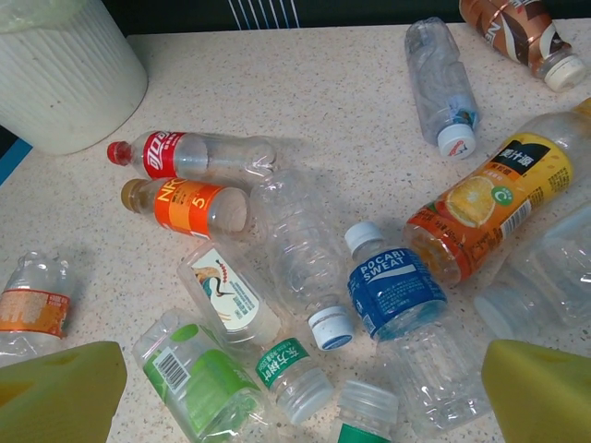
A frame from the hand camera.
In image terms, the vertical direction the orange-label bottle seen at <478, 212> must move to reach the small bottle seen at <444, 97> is up.
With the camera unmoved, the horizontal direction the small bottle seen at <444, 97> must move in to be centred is left.
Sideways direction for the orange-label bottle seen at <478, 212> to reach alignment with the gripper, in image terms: left.
